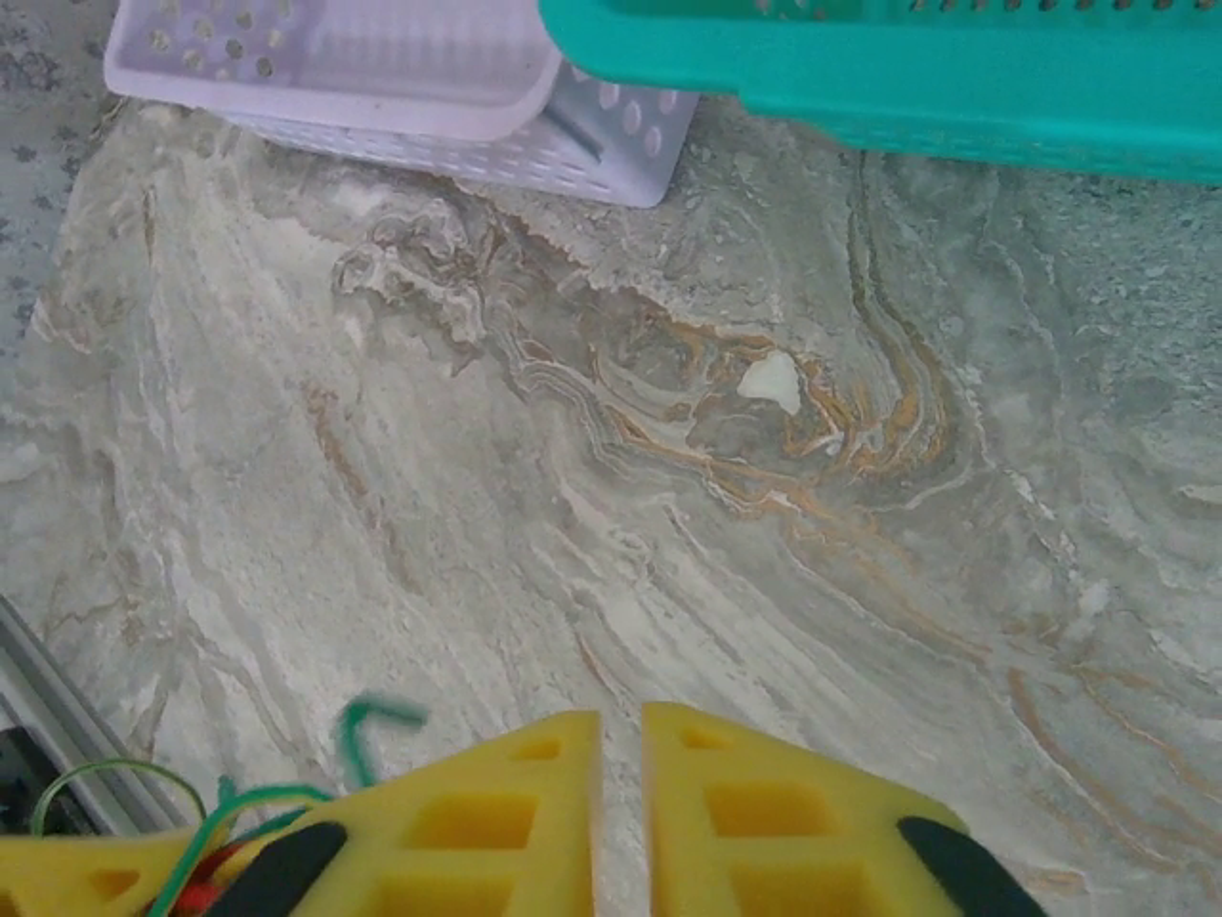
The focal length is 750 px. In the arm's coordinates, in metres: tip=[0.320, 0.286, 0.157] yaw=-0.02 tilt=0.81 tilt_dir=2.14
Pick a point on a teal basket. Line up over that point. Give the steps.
Teal basket: at (1062, 85)
Spot straight below the gripper: (869, 666)
Offset right in the image ≈ 0.059 m
Offset up in the image ≈ 0.090 m
Image right, in the arm's axes = (cos(yaw), sin(yaw)) = (cos(-0.02), sin(-0.02)) = (1.000, -0.020)
Image up, in the arm's axes = (-sin(yaw), cos(yaw)) = (0.020, 1.000)
Move = offset right * image right + offset up * image up = 0.059 * (1.000, -0.020) + 0.090 * (0.020, 1.000) = (0.061, 0.089) m
New position = tip + move = (0.320, 0.286) + (0.061, 0.089) = (0.381, 0.375) m
Length of the move = sqrt(0.061^2 + 0.089^2) = 0.108 m
Lined up before the move (within 0.02 m)? 0.108 >= 0.02, so no
